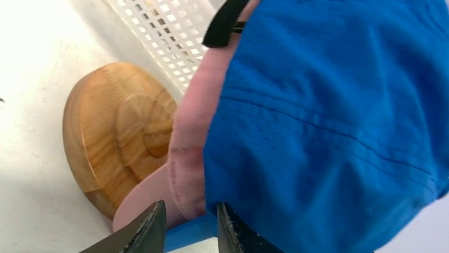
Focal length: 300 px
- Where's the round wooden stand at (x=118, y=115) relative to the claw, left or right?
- left
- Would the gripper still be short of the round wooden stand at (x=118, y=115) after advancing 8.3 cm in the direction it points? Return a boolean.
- true
